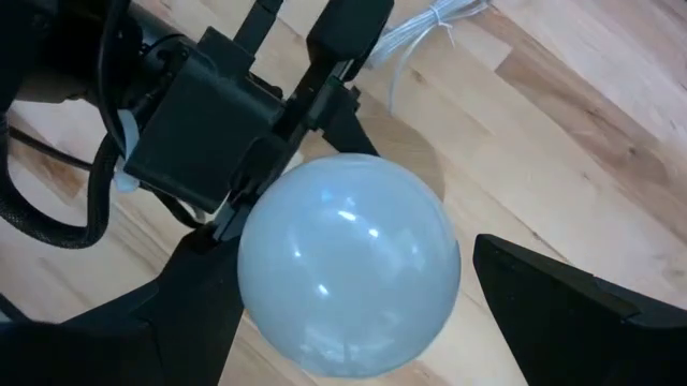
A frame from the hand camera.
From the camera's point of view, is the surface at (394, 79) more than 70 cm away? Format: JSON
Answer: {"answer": false}
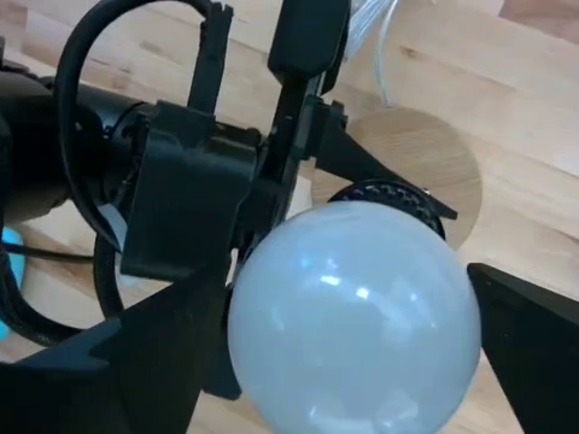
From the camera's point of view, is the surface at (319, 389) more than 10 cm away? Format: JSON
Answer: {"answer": false}
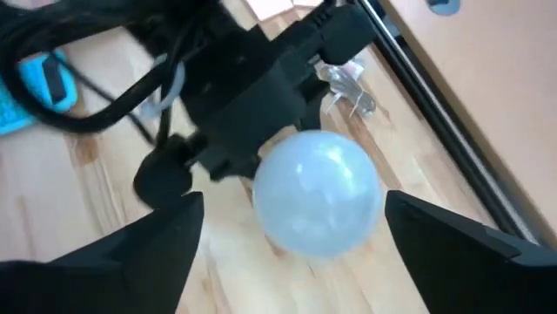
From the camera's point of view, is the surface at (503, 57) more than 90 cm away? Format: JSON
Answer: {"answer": false}
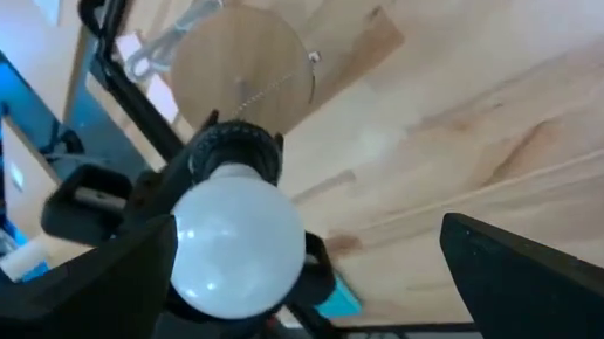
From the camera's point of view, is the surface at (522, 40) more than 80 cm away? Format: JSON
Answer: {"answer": false}
